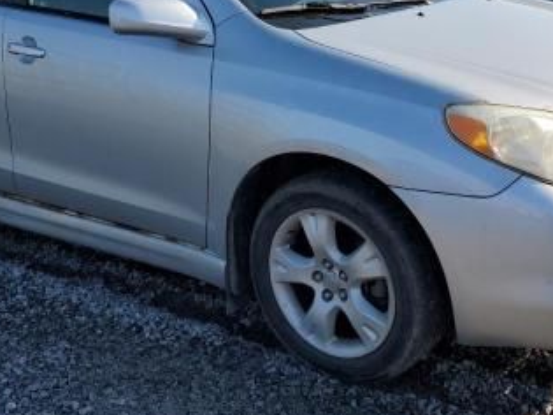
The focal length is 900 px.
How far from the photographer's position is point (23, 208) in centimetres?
407

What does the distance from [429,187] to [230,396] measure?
100cm

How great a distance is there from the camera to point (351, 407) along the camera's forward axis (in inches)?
119

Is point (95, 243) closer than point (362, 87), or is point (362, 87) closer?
point (362, 87)

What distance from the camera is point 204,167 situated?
3.28 metres

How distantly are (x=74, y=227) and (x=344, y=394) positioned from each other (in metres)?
1.44

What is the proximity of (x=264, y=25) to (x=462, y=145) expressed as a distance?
2.94 feet

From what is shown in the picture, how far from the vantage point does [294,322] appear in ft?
10.6

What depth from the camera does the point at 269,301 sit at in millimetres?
3274

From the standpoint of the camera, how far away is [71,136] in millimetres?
3685

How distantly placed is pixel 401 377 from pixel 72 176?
62.3 inches

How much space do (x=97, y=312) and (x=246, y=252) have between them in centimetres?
78

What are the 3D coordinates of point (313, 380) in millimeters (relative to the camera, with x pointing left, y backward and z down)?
(-128, -3178, 593)

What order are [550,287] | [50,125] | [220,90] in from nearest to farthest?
[550,287] → [220,90] → [50,125]

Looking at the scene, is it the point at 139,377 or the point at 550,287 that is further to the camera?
the point at 139,377

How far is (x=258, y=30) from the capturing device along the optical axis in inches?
125

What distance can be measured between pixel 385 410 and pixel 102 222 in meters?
1.43

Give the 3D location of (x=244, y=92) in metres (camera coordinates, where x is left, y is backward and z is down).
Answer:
(0.11, -3.10, -0.40)

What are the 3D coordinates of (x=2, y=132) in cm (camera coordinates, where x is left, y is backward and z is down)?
(121, -399, -33)

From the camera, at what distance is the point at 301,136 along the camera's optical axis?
2.95 meters

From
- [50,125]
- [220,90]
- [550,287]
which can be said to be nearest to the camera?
[550,287]

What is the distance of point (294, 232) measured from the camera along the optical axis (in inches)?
124

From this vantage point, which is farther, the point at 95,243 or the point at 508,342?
the point at 95,243
